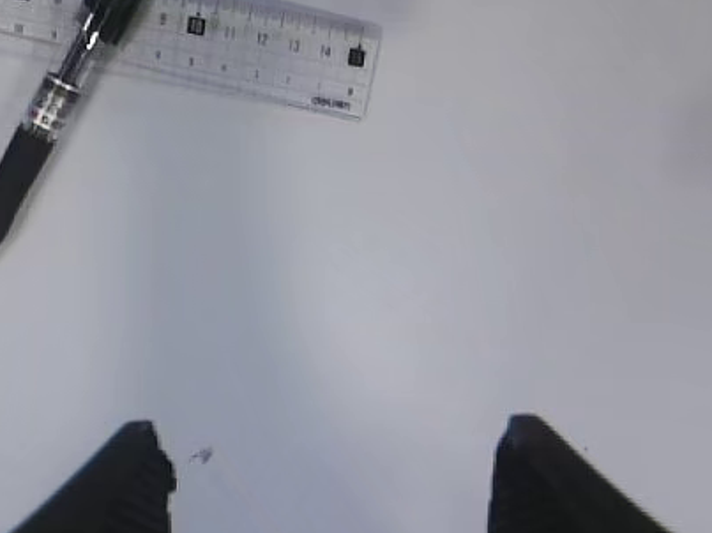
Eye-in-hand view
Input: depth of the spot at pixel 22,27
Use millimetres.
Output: 254 mm
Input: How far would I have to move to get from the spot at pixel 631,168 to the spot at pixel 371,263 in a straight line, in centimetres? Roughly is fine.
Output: 9 cm
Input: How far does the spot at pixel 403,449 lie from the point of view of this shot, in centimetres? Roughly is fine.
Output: 30 cm
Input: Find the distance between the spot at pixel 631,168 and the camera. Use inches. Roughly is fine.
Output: 11 in
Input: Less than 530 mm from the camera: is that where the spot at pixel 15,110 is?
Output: yep
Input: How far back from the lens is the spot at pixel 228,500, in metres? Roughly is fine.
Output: 0.30 m
